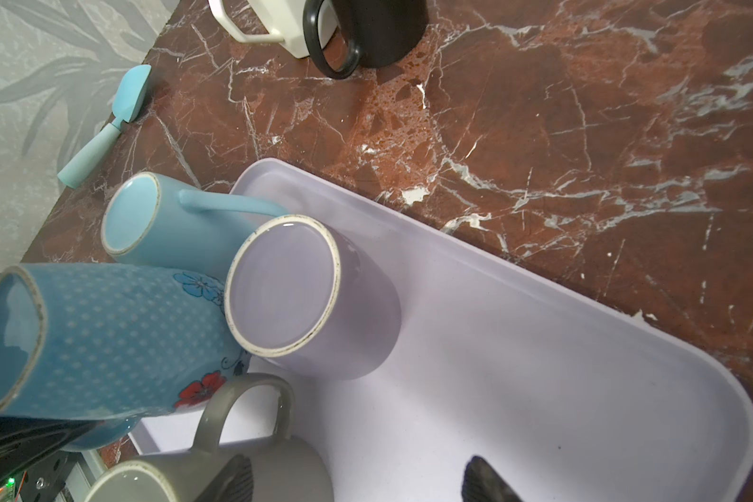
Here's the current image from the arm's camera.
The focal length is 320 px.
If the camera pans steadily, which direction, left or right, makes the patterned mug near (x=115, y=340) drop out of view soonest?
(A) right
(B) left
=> A
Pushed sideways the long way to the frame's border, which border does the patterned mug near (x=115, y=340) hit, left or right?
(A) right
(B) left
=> A
